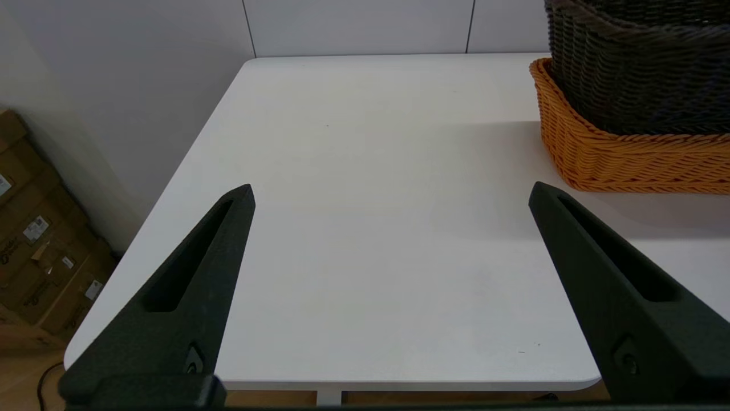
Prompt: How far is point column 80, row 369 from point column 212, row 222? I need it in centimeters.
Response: 4.5

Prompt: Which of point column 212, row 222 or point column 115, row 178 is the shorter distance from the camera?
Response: point column 212, row 222

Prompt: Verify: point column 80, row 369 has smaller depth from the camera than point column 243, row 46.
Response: Yes

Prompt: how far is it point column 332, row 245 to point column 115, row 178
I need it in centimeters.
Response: 93.2

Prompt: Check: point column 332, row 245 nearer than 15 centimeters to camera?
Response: No

